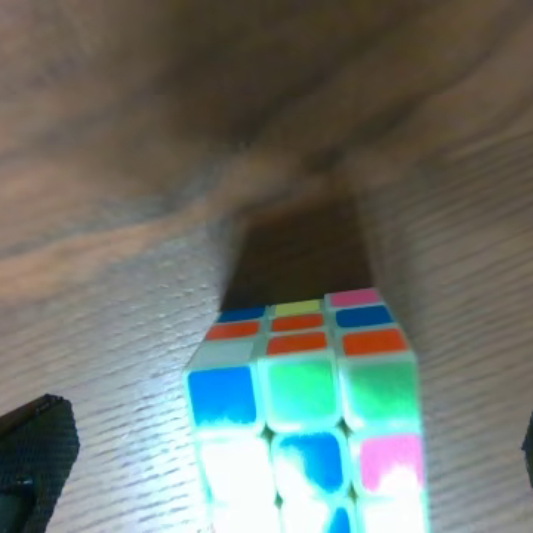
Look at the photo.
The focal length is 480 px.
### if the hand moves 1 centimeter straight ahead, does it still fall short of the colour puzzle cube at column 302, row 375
Yes

